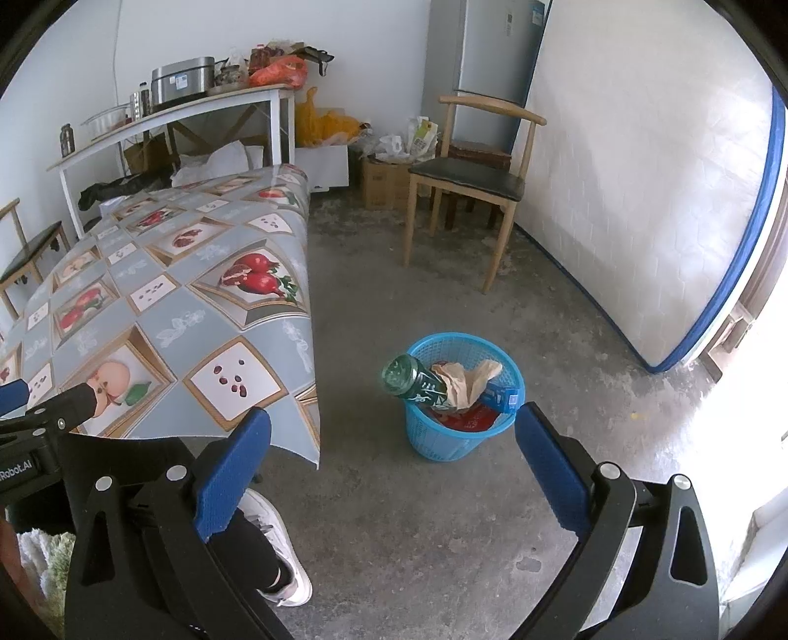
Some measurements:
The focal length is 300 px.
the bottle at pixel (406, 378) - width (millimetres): 57
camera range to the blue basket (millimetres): 516
